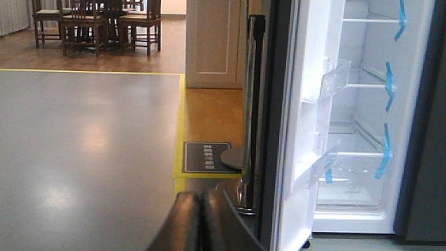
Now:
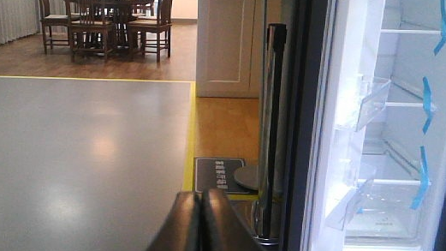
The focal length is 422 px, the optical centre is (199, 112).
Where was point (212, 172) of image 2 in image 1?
[201, 155]
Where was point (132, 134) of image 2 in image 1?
[124, 122]
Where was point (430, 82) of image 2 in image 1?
[391, 66]
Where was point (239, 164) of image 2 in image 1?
[225, 148]
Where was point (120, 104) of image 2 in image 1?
[112, 95]
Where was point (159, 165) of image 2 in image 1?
[150, 150]
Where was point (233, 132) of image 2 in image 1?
[220, 120]
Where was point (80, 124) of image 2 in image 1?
[74, 114]
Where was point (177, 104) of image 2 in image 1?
[167, 94]
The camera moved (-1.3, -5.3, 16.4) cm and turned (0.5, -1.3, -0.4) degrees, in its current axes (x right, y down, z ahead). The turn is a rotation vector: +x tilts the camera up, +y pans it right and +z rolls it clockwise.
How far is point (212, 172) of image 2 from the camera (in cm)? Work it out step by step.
Same point in image 1: (201, 155)
Lens distortion: small
Without the rotation = (201, 155) rotated by (-0.5, 1.3, 0.4) degrees = (210, 159)
Disparity in y = 159 - 172 = -13 px
Pixels from centre = 159 - 112 = 47 px
Depth = (focal length × move down - pixels from centre × move ahead) / disparity = (422 × (-5.3) - 47 × 16.4) / (-13) = (-2236.6 - 770.8) / (-13) = -3007.4 / (-13) = 231.3 cm
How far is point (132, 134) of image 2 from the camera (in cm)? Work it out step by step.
Same point in image 1: (124, 122)
Lens distortion: small
Without the rotation = (124, 122) rotated by (-0.5, 1.3, 0.4) degrees = (134, 125)
Disparity in y = 125 - 134 = -9 px, too small to triangulate
Depth ≈ 294.6 cm
